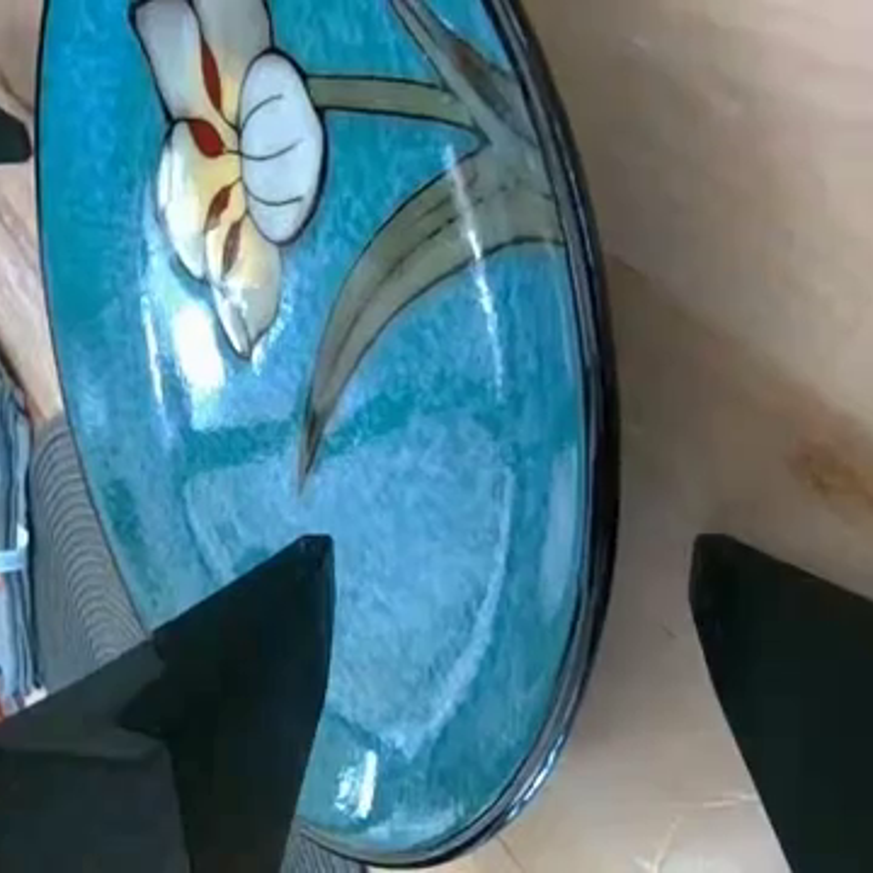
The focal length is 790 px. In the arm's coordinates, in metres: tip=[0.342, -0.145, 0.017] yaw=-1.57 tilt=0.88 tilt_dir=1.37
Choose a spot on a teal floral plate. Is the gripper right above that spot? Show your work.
Teal floral plate: pixel (318, 250)
Where the gripper would land: (584, 550)
Offset right in the picture ≈ -0.064 m
Offset up in the picture ≈ 0.045 m
Picture right, in the arm's axes = (cos(yaw), sin(yaw)) = (cos(-1.57), sin(-1.57)) = (0.001, -1.000)
Picture up, in the arm's axes = (-sin(yaw), cos(yaw)) = (1.000, 0.001)
Move = offset right × picture right + offset up × picture up = -0.064 × (0.001, -1.000) + 0.045 × (1.000, 0.001) = (0.045, 0.064) m
Goal = tip + move = (0.342, -0.145) + (0.045, 0.064) = (0.387, -0.081) m
Length of the move = √(0.045² + 0.064²) = 0.078 m
Lined up (within 0.02 m)? 0.078 ≥ 0.02, so no
